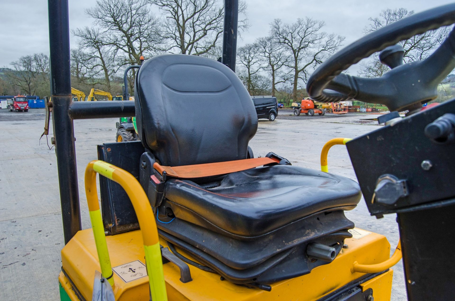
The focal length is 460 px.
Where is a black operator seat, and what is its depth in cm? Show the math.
Pixel: (220, 134)
Edges: (138, 73), (295, 220)
Size in the image = sqrt((295 - 138)**2 + (220 - 73)**2) = 215 px
True size ~ 65.6 cm
Distance from the camera = focal length * true size / size in the image = 460 * 65.6 / 215 = 140.4 cm
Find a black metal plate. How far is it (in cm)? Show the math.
Pixel: (115, 192)
Edges: (116, 233), (121, 142)
Size in the image = sqrt((121 - 116)**2 + (233 - 142)**2) = 91 px
True size ~ 30.0 cm
Distance from the camera = focal length * true size / size in the image = 460 * 30.0 / 91 = 151.6 cm
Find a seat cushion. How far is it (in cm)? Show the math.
Pixel: (260, 199)
Edges: (170, 206), (360, 191)
Size in the image = sqrt((360 - 170)**2 + (206 - 191)**2) = 191 px
True size ~ 48.0 cm
Distance from the camera = focal length * true size / size in the image = 460 * 48.0 / 191 = 115.6 cm
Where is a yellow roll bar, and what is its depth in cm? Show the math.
Pixel: (356, 264)
Edges: (327, 141), (381, 270)
Size in the image = sqrt((381 - 327)**2 + (270 - 141)**2) = 140 px
True size ~ 38.2 cm
Distance from the camera = focal length * true size / size in the image = 460 * 38.2 / 140 = 125.5 cm
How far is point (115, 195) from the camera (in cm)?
152.7
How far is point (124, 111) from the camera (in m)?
1.605
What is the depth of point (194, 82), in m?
1.527
